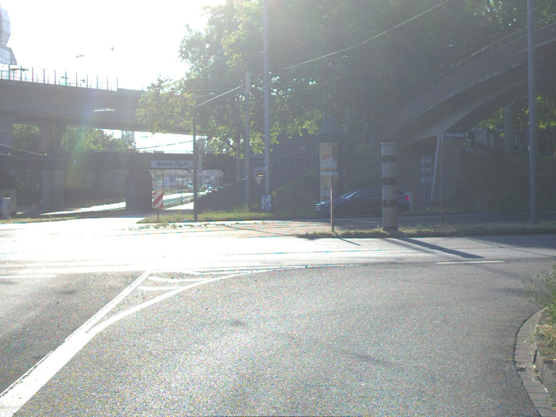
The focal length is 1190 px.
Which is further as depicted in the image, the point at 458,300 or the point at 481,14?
the point at 481,14

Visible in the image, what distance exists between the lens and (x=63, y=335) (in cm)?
1206

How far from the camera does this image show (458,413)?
815 cm

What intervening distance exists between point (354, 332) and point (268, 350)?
5.29 feet

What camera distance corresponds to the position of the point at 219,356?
34.8 ft

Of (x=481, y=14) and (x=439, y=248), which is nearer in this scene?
(x=439, y=248)

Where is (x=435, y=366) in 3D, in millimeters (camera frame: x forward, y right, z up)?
(10281, 1362, -1350)

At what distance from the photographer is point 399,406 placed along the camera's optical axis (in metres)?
8.31

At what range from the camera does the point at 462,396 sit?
885cm

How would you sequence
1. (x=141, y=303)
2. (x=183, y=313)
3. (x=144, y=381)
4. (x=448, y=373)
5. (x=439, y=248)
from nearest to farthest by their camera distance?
(x=144, y=381)
(x=448, y=373)
(x=183, y=313)
(x=141, y=303)
(x=439, y=248)

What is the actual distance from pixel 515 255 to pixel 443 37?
166 ft

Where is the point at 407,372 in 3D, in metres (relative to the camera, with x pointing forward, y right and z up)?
(9.72, 1.06, -1.33)

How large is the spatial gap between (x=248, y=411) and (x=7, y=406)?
168 centimetres

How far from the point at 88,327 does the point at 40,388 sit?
382 cm

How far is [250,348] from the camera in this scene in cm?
1111

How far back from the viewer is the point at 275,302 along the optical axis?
15.3m

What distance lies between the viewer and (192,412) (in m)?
7.97

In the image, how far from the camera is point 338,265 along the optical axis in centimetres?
2166

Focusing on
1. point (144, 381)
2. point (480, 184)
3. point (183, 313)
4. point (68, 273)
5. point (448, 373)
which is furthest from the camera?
point (480, 184)

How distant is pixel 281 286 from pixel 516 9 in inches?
2263

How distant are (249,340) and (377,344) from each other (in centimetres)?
125

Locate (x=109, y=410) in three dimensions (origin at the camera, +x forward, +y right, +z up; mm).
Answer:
(8003, -1130, -1352)

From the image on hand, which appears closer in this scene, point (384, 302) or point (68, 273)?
point (384, 302)
